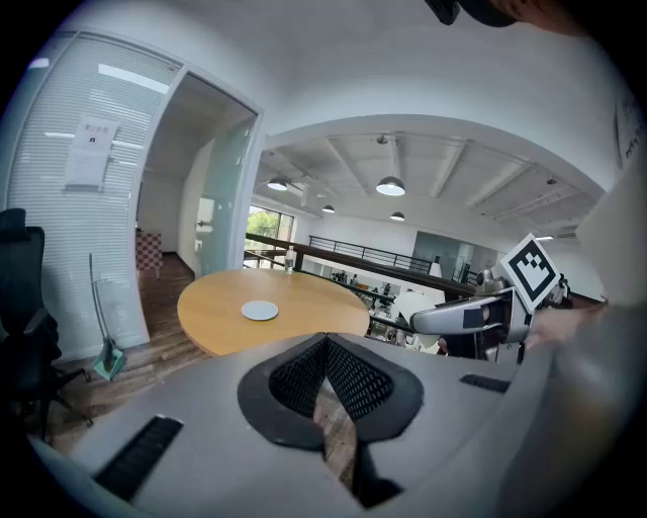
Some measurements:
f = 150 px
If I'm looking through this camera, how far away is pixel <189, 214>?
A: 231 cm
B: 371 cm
A
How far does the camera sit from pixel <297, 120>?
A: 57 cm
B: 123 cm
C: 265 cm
B
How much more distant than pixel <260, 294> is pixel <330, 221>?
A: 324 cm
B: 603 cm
B
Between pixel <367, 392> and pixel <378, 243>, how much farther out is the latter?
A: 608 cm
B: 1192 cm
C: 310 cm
A
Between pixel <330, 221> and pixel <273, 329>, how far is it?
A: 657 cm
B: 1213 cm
A
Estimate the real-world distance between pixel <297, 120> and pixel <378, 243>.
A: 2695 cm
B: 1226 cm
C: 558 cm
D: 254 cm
C
